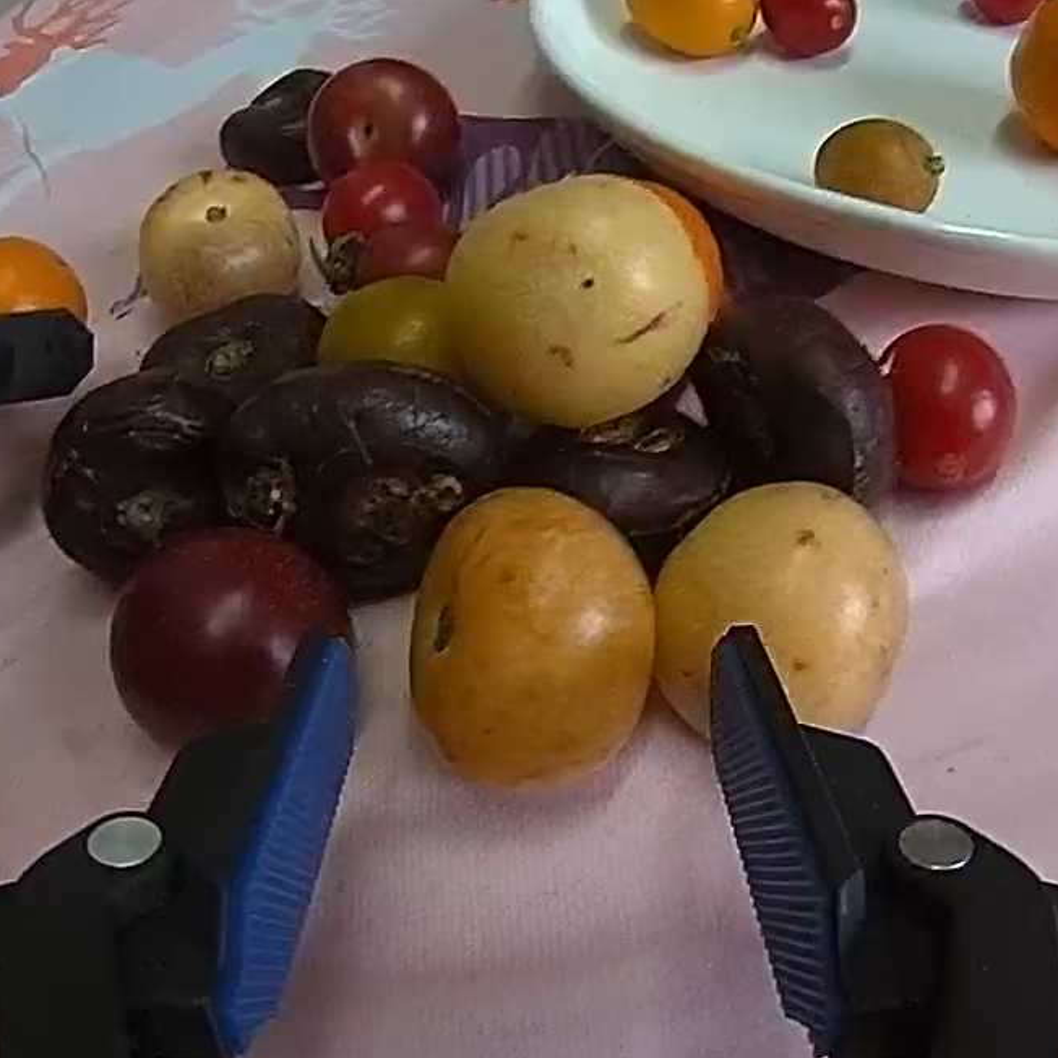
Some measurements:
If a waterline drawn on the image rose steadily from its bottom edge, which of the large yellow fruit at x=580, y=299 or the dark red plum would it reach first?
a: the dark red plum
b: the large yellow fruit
a
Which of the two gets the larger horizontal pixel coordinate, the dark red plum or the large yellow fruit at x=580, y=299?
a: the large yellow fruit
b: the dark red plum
a
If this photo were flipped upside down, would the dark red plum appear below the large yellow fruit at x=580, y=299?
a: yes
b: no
b
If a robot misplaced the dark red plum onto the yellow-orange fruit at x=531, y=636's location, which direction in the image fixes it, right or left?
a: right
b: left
b
